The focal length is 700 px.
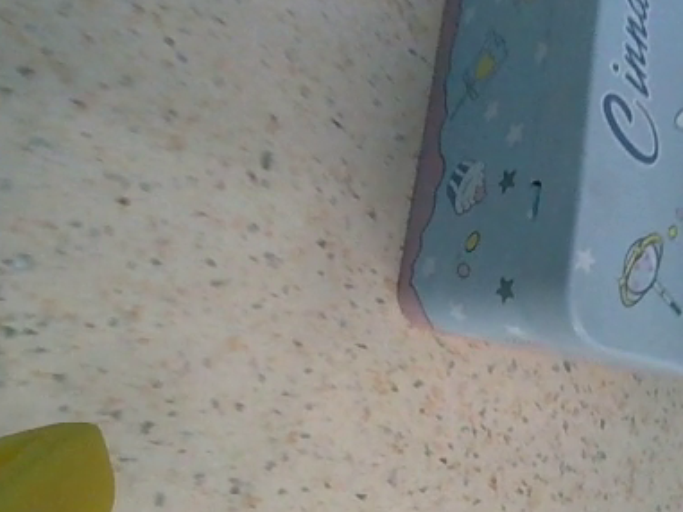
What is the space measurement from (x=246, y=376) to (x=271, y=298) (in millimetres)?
23

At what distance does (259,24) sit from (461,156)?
71mm

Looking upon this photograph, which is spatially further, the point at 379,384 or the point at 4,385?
the point at 379,384

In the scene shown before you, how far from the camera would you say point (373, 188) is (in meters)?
0.220

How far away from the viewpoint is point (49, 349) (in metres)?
0.175

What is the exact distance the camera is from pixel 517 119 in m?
0.186

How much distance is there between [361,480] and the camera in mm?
213

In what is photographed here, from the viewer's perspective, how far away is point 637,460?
10.69 inches

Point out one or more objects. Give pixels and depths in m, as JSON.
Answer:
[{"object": "beige speckled table", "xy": [113, 136], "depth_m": 0.184}, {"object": "pale blue tin box", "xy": [633, 136], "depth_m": 0.169}]

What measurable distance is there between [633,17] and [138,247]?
142mm

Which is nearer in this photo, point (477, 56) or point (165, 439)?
point (165, 439)

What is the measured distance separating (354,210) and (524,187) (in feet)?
0.193

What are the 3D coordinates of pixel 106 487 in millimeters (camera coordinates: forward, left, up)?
(101, 32, -31)

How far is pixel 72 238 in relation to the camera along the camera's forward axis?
17.9cm

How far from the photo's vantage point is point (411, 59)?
230 mm

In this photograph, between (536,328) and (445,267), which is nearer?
(536,328)

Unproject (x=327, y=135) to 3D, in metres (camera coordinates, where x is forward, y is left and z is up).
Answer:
(0.213, 0.004, 0.037)

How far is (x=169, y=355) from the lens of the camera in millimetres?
188
